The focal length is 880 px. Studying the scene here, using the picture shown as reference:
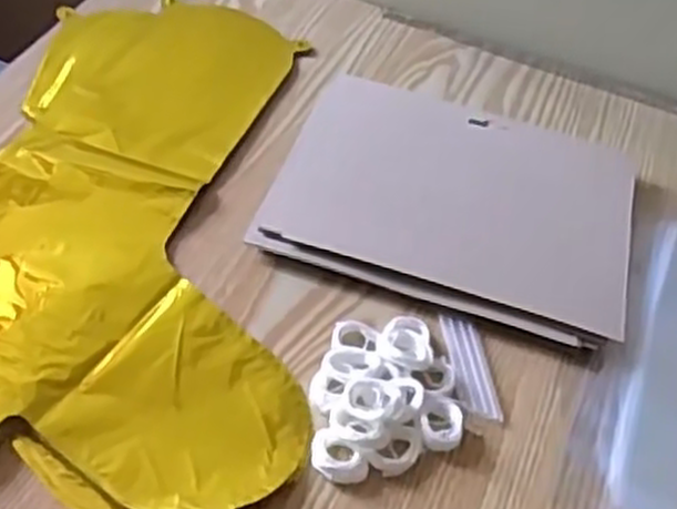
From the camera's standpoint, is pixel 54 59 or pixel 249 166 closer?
pixel 249 166

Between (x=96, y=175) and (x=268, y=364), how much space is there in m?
0.175

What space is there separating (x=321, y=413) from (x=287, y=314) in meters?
0.074

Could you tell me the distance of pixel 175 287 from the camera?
19.47 inches

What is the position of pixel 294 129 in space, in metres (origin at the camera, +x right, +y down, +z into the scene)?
(-0.031, -0.087, 0.608)

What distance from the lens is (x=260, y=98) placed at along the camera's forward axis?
0.624 meters

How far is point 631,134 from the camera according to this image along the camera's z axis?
0.666 meters

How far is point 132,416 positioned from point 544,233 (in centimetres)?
27.3

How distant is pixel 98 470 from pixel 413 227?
235 millimetres

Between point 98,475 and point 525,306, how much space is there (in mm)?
251

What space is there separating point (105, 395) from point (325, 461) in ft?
0.375

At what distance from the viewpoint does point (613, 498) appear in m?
0.444

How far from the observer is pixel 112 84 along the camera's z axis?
0.616m

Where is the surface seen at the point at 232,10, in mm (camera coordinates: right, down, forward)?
(-86, -197, 698)

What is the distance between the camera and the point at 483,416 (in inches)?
18.42

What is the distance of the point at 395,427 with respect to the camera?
44.5cm

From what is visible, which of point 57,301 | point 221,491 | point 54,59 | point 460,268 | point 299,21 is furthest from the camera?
point 299,21

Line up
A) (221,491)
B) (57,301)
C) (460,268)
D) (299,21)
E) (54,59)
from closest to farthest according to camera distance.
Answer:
1. (221,491)
2. (57,301)
3. (460,268)
4. (54,59)
5. (299,21)

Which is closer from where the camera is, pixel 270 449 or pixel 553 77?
pixel 270 449

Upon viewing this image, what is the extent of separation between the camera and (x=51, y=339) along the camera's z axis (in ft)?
1.493

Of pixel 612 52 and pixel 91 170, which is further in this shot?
pixel 612 52

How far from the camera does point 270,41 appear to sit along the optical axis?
67.2 cm

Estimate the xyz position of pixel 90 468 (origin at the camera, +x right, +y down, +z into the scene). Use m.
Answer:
(-0.117, 0.101, 0.412)
